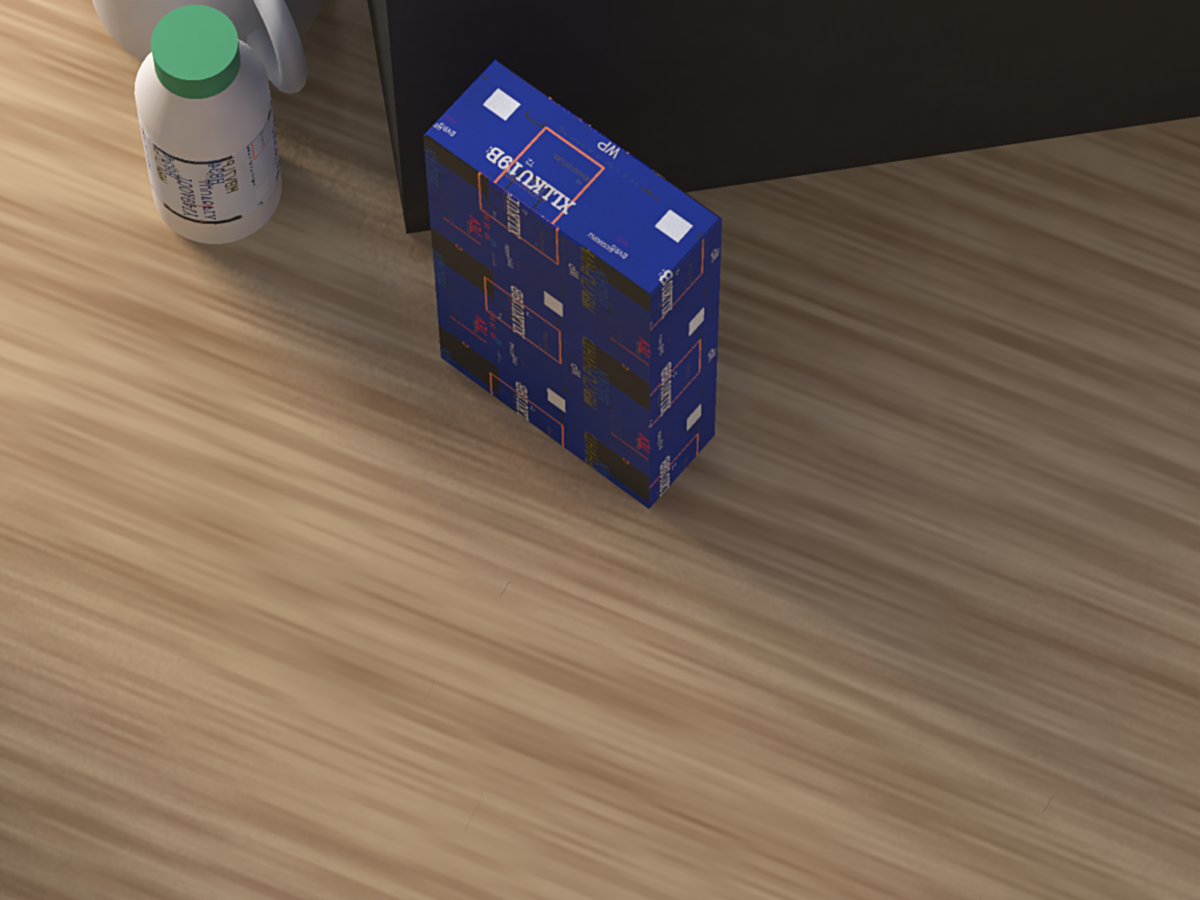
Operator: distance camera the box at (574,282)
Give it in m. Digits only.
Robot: 1.60
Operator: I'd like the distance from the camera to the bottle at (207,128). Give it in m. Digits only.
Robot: 1.69
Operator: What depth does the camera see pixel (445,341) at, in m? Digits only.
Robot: 1.73
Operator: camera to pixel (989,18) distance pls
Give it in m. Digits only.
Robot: 1.69
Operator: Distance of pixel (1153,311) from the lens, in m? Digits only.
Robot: 1.75
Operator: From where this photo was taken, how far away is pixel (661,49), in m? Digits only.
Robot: 1.68
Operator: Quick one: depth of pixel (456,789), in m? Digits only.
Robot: 1.67
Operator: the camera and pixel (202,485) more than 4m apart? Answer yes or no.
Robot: no
